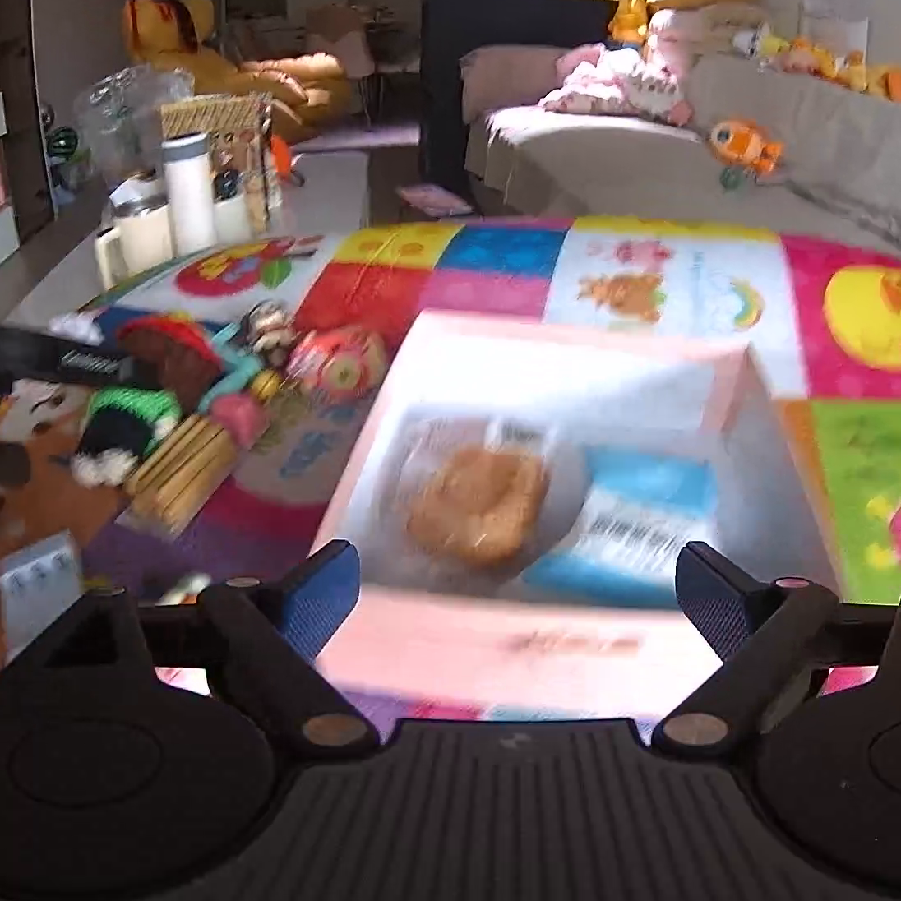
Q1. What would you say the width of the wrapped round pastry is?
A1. 55 mm

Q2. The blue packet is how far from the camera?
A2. 246 mm

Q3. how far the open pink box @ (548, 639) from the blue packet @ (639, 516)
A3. 77 mm

